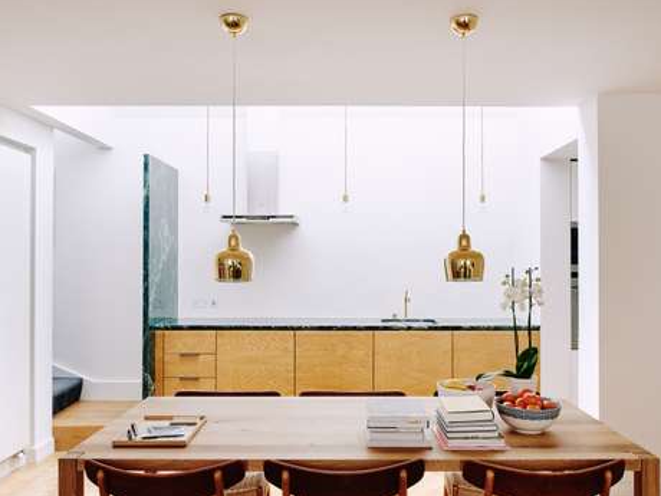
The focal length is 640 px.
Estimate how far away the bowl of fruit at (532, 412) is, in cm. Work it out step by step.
Edges: (496, 408), (561, 408)
Physical span ≈ 24.3 cm
Span in pixels = 561 − 496 = 65 px
Distance = focal length × physical span / span in pixels = 640 × 24.3 / 65 = 239.3 cm
